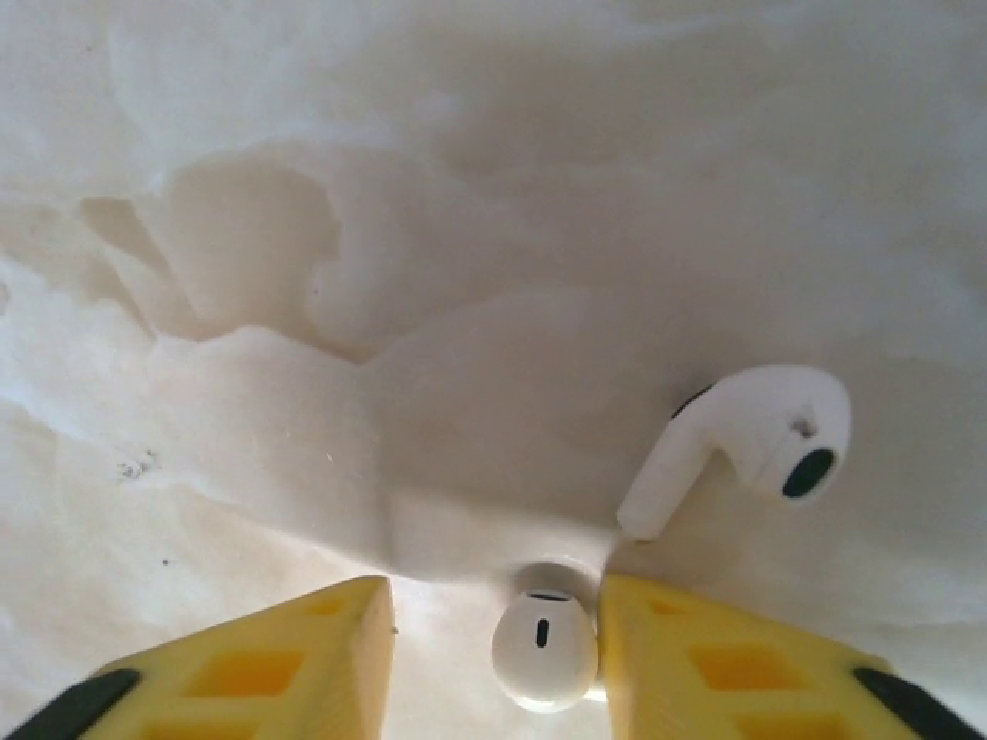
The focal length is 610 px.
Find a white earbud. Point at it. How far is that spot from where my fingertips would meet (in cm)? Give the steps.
Where the fingertips would meet: pixel (497, 605), depth ≈ 9.3 cm
White earbud: pixel (776, 417), depth ≈ 6.3 cm
Ahead = object depth - fingertip depth = 6.3 - 9.3 = -3.0 cm
Right of the fingertips ≈ 2.9 cm
Down from the fingertips ≈ -3.1 cm
Distance = sqrt(ahead^2 + right^2 + down^2) = sqrt((-3.0)^2 + 2.9^2 + (-3.1)^2) = 5.2 cm
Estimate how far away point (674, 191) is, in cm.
6.7
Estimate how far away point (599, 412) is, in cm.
8.0
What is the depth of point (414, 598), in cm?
10.1
